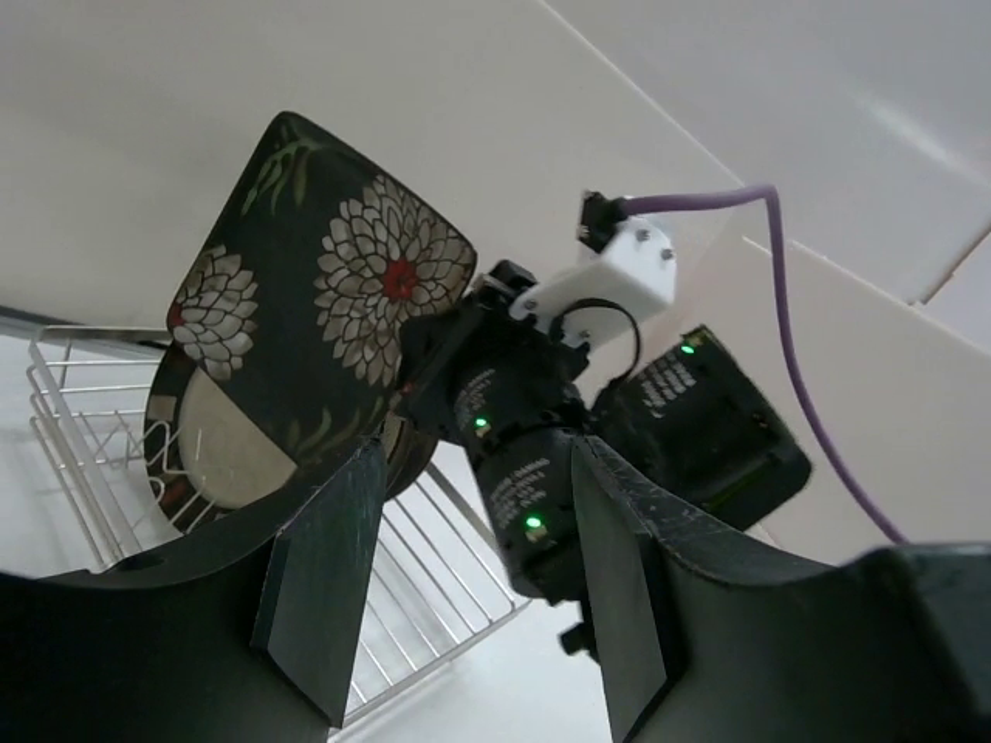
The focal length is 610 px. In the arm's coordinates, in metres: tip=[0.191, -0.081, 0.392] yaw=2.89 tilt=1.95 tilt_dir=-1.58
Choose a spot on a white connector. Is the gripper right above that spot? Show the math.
White connector: pixel (635, 270)
Where the gripper would land: below the picture
Error right in the picture ~ 0.050 m
Error up in the picture ~ 0.130 m
Picture right, in the arm's axes = (cos(yaw), sin(yaw)) = (cos(2.89), sin(2.89)) = (-0.969, 0.249)
Picture up, in the arm's axes = (-sin(yaw), cos(yaw)) = (-0.249, -0.969)
Move = error right * picture right + error up * picture up = 0.050 * (-0.969, 0.249) + 0.130 * (-0.249, -0.969) = (-0.081, -0.114) m
Goal = tip + move = (0.191, -0.081) + (-0.081, -0.114) = (0.110, -0.195) m
Length of the move = sqrt((-0.081)**2 + (-0.114)**2) = 0.140 m
Lined up (within 0.02 m)? 0.140 >= 0.02, so no
